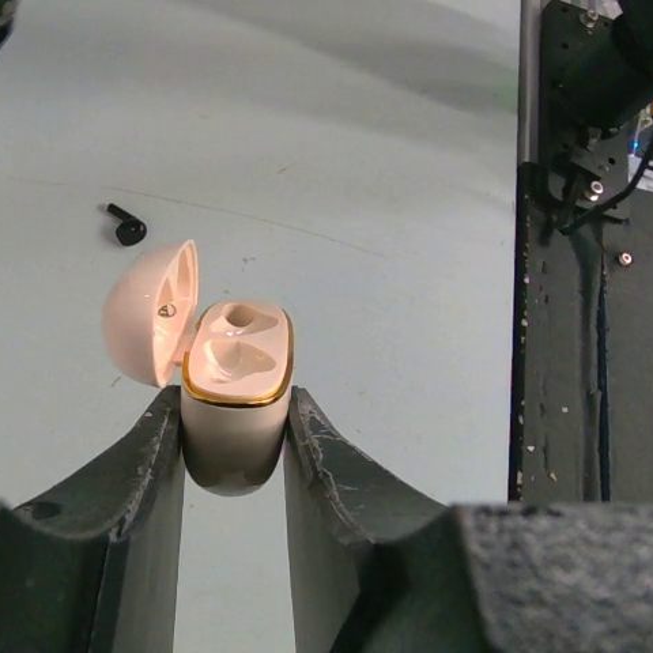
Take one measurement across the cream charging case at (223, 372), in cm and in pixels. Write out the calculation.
True size: about 5.0 cm
Edge pixels: (143, 256), (278, 452)
Size in pixels = sqrt((278 - 143)^2 + (452 - 256)^2) = 238 px
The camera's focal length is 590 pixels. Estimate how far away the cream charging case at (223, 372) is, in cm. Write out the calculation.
Depth = focal length * true size / size in pixels = 590 * 5.0 / 238 = 12.4 cm
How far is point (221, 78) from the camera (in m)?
0.403
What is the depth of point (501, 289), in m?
0.397
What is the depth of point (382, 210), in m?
0.397
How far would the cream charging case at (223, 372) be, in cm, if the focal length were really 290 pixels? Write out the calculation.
Depth = focal length * true size / size in pixels = 290 * 5.0 / 238 = 6.1 cm
